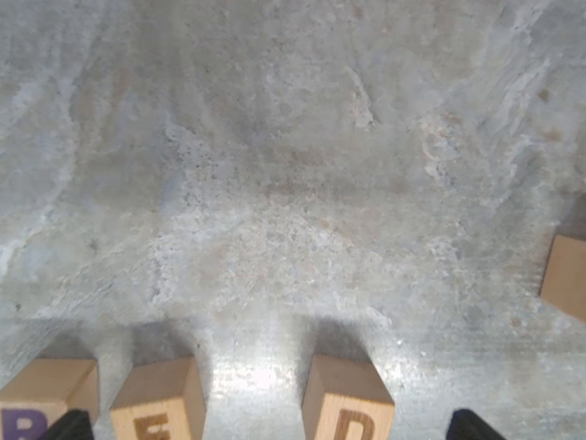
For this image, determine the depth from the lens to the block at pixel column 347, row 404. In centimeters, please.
14.9 cm.
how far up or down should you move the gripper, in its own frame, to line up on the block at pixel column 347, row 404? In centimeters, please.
Go 4.4 cm down.
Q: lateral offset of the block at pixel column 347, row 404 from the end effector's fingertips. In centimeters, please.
Something like 3.1 cm right.
